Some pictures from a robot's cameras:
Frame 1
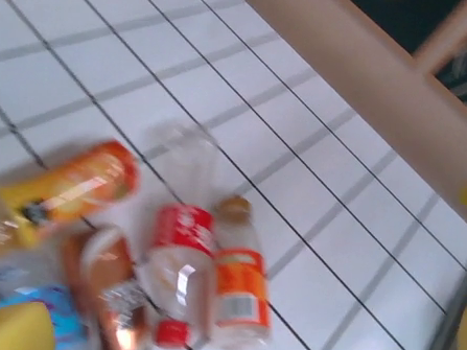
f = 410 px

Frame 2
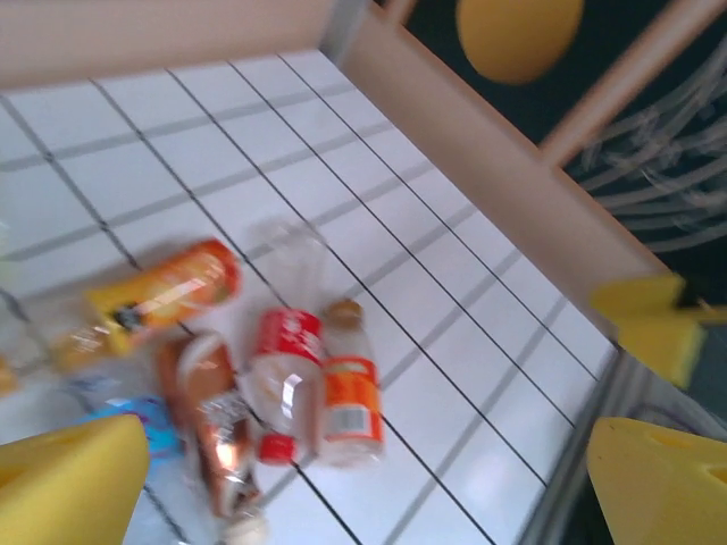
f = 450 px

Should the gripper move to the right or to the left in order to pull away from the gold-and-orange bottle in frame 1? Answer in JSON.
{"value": "right"}
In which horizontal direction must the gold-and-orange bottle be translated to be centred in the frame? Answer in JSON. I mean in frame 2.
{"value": "right"}
